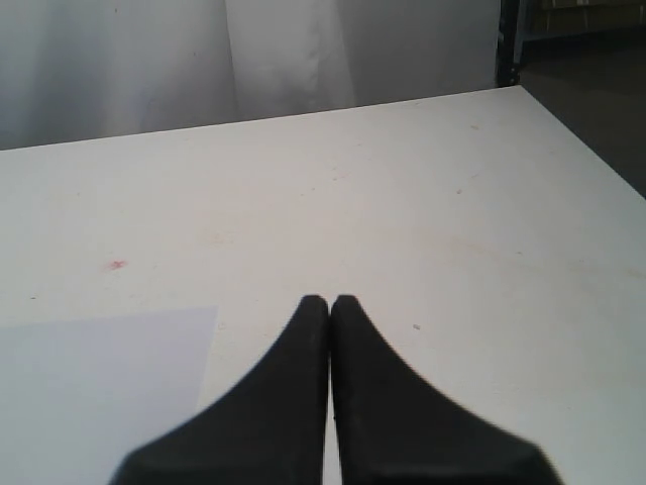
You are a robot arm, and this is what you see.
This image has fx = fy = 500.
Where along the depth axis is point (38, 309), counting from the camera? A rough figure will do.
About 16 in.
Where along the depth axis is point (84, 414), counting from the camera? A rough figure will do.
About 12 in.
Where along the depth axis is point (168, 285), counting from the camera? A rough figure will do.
About 16 in.
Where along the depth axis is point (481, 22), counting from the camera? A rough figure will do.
About 28 in.
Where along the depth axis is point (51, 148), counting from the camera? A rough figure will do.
About 25 in.
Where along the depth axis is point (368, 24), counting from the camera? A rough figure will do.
About 27 in.
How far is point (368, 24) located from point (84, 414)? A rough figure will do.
About 23 in.
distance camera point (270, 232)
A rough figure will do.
About 18 in.
